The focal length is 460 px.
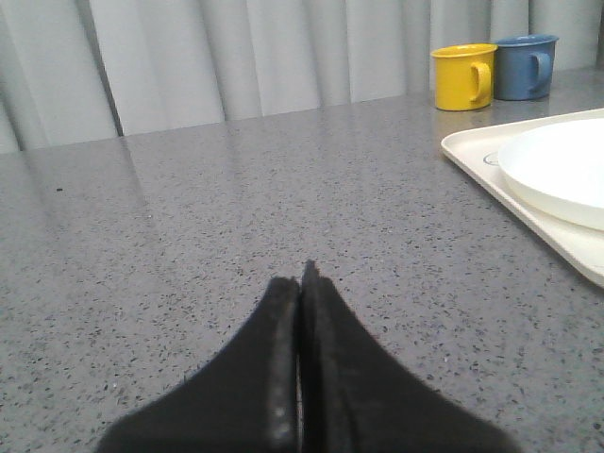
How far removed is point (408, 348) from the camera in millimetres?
212

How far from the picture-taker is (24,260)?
0.350 meters

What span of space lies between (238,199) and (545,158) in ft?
0.847

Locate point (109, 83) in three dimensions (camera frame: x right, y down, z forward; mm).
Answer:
(-273, -172, 658)

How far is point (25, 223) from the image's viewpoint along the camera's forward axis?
0.420 metres

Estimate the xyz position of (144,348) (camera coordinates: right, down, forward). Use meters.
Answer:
(-0.081, 0.073, 0.238)

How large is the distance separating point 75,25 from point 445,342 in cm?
63.1

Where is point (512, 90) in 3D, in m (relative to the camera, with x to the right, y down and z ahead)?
(0.259, -0.142, 0.575)

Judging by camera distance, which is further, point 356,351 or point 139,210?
point 139,210

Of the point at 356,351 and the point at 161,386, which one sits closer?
the point at 356,351

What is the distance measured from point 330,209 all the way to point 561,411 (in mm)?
213

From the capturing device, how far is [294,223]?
34.7cm

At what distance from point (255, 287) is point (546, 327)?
15.3cm

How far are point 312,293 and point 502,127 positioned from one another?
1.320 ft

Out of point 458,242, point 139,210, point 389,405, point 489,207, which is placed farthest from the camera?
point 139,210

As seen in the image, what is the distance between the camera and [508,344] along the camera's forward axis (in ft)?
0.678

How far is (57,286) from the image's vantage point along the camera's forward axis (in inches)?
12.16

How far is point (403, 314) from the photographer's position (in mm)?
235

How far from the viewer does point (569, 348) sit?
0.200 metres

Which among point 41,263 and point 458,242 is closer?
point 458,242

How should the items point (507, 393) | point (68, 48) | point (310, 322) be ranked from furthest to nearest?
point (68, 48)
point (507, 393)
point (310, 322)

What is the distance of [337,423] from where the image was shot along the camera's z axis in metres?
0.065

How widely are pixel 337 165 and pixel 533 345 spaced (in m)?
0.274
